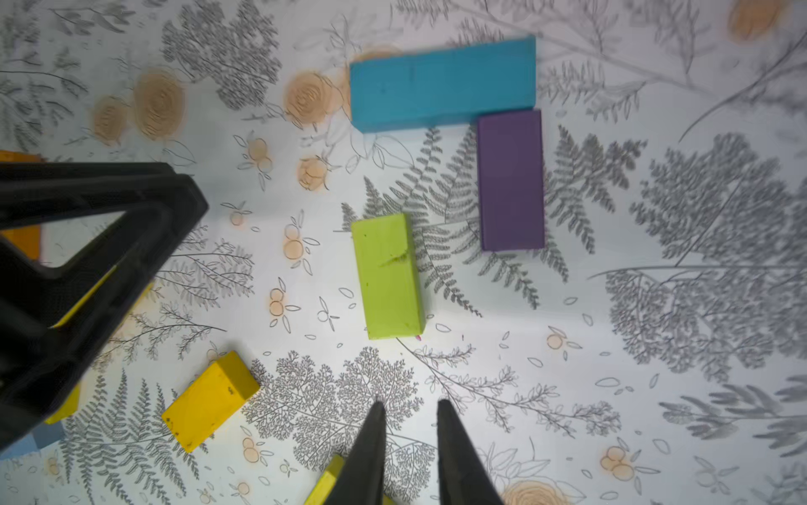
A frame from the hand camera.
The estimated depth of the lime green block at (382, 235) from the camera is 6 inches.
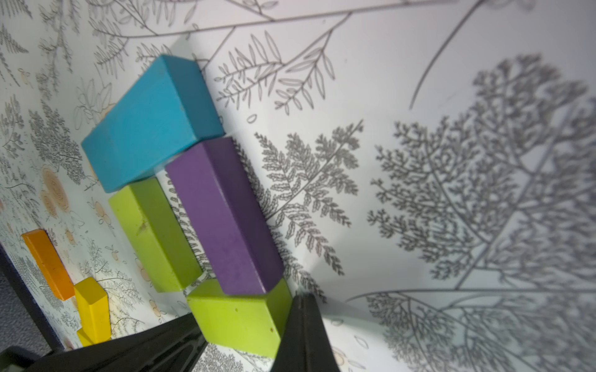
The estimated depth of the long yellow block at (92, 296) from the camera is 8 inches.
